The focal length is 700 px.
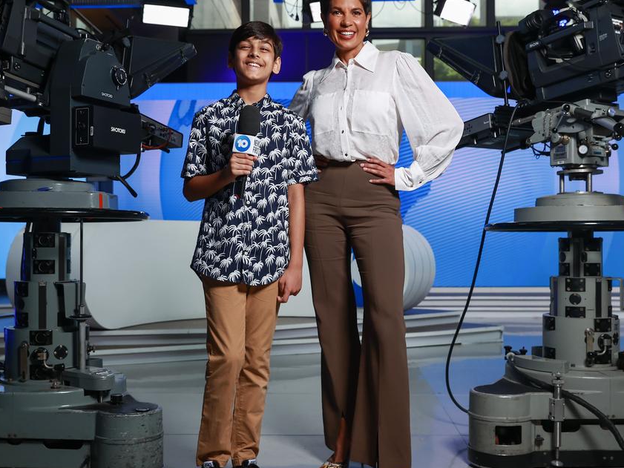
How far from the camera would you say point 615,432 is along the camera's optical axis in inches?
92.3

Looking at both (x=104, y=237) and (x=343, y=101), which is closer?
(x=343, y=101)

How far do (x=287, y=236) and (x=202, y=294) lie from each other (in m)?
3.13

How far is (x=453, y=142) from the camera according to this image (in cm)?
228

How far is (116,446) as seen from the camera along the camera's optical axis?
2.14 metres

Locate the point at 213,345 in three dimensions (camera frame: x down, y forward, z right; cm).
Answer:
(32, 206, -29)

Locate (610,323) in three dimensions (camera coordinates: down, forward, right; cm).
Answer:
(33, 262, 110)

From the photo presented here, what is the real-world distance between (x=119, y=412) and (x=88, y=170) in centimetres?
79

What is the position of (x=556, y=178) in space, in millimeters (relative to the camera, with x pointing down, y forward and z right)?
(-711, 9031, 3114)

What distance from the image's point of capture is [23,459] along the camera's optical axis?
2.22 meters

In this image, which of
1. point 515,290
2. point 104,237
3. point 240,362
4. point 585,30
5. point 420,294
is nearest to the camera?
point 240,362

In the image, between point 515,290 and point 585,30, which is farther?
point 515,290

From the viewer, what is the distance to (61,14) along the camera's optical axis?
8.11ft

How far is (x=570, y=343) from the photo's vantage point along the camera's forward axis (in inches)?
103

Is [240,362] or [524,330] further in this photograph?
[524,330]

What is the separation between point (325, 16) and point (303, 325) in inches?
119

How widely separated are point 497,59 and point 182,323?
3141 mm

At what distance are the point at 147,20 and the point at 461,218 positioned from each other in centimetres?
469

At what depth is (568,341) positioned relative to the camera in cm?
262

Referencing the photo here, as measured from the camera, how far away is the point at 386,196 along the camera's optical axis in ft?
7.42

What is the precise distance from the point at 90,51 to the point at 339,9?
0.84m

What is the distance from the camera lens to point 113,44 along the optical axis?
2508 millimetres

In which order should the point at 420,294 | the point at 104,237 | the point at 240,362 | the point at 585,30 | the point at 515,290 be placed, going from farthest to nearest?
1. the point at 515,290
2. the point at 420,294
3. the point at 104,237
4. the point at 585,30
5. the point at 240,362
